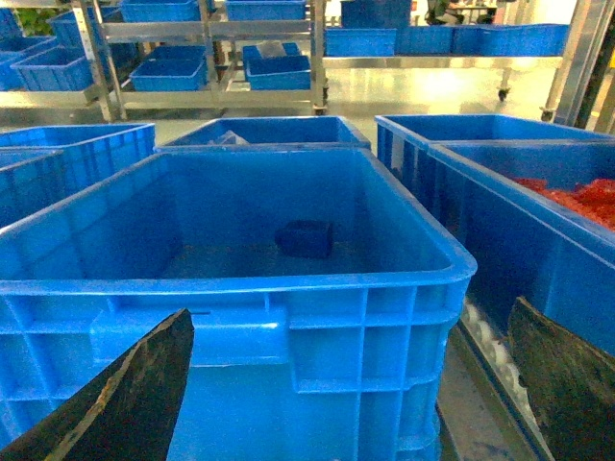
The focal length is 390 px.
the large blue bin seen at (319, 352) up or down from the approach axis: down
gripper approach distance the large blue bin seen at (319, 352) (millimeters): 86
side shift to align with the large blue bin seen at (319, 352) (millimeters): left by 7
